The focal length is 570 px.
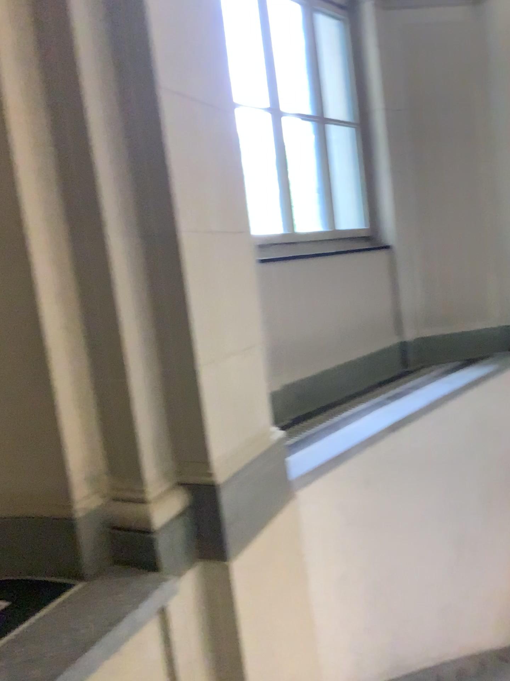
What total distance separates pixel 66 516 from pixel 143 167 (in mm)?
1290

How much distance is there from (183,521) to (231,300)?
912 millimetres

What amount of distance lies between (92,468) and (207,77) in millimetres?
1634

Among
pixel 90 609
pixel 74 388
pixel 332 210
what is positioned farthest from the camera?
pixel 332 210

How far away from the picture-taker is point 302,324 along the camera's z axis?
161 inches

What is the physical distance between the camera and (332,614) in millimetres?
3055

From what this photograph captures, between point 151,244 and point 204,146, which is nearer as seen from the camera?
point 151,244

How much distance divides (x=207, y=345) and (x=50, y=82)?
1.10 m

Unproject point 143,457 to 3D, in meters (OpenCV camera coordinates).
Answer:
(-0.42, 0.44, 2.13)

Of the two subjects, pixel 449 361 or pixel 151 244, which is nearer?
pixel 151 244

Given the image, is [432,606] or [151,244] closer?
[151,244]

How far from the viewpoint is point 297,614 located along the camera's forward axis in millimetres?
2680

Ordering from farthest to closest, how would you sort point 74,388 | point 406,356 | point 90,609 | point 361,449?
point 406,356 > point 361,449 > point 74,388 > point 90,609

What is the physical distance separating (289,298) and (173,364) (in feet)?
6.28

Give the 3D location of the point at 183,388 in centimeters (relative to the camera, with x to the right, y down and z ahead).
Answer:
(-28, 19, 218)

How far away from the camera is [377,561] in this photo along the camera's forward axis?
346 centimetres

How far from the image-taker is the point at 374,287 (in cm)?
484

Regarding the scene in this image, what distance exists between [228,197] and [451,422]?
8.79 feet

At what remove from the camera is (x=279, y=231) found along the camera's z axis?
13.3 ft

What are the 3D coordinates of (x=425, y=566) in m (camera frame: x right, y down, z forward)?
(1.17, 1.58, 3.94)

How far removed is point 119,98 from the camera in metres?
2.09

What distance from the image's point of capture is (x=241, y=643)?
7.31 ft

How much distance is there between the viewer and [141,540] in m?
2.06
